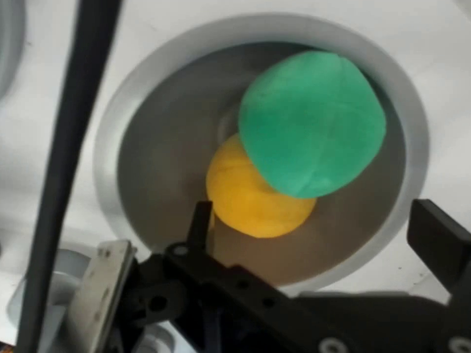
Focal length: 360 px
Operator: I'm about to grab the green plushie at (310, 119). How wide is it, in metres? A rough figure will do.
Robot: It's about 0.06 m across.
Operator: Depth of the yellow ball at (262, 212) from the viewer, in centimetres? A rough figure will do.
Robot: The camera is 18 cm from the yellow ball at (262, 212).
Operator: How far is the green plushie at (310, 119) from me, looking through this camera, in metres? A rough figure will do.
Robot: The depth is 0.14 m.
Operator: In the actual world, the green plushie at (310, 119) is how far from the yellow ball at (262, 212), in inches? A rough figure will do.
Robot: Around 2 in.
